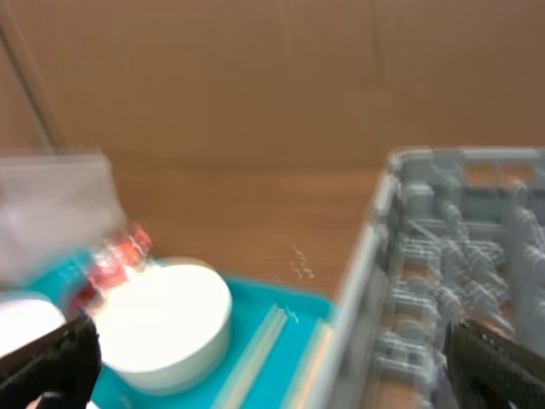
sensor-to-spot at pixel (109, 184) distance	22.6 inches.
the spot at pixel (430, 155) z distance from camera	15.6 inches.
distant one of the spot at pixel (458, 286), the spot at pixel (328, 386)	The spot at pixel (458, 286).
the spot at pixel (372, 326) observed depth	10.3 inches.
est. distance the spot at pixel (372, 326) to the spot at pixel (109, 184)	18.4 inches.
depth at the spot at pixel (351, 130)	24.2 inches.
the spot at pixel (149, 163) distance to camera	33.5 inches.
